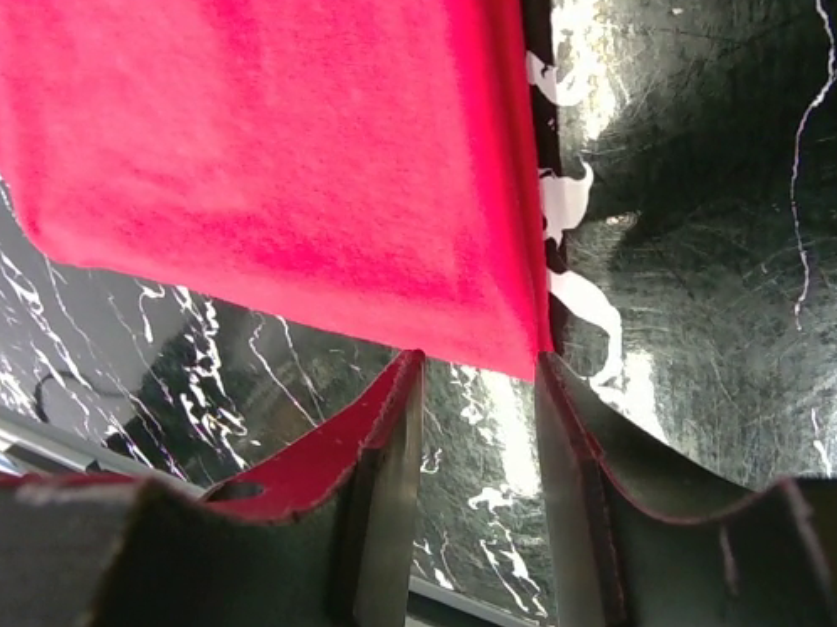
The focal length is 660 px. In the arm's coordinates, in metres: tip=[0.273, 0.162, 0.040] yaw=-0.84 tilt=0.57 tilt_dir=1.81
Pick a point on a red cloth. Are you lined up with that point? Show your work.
Red cloth: at (241, 86)
Spot straight below the gripper: (520, 312)
Error right in the image ≈ -0.079 m
Error up in the image ≈ 0.045 m
Image right, in the arm's axes = (cos(yaw), sin(yaw)) = (cos(-0.84), sin(-0.84)) = (0.667, -0.745)
Image up, in the arm's axes = (-sin(yaw), cos(yaw)) = (0.745, 0.667)
Move = error right × image right + error up × image up = -0.079 × (0.667, -0.745) + 0.045 × (0.745, 0.667) = (-0.019, 0.089) m
Goal = tip + move = (0.273, 0.162) + (-0.019, 0.089) = (0.254, 0.251) m
Distance to move = √((-0.019)² + 0.089²) = 0.091 m
Lined up (within 0.02 m)? 0.091 ≥ 0.02, so no
